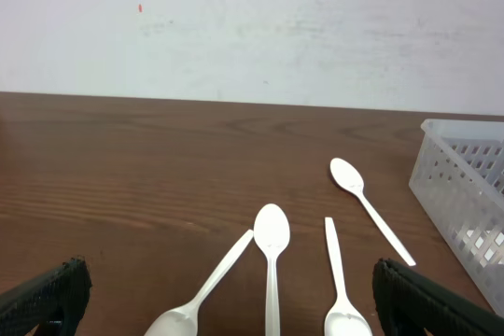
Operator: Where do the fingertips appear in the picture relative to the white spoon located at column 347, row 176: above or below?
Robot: Below.
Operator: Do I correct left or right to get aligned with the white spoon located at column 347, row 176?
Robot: Right.
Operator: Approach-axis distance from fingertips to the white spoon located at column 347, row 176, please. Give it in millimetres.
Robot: 279 mm.
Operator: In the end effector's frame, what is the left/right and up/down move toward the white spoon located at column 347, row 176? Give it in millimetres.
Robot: 156 mm to the right, 111 mm down.
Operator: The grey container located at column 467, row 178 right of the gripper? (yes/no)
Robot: Yes.
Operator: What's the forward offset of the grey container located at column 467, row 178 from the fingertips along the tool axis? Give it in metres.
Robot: 0.175 m.
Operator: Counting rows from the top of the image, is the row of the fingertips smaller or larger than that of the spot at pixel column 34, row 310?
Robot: Smaller.
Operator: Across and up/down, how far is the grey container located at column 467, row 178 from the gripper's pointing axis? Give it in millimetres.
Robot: 222 mm to the right, 59 mm down.
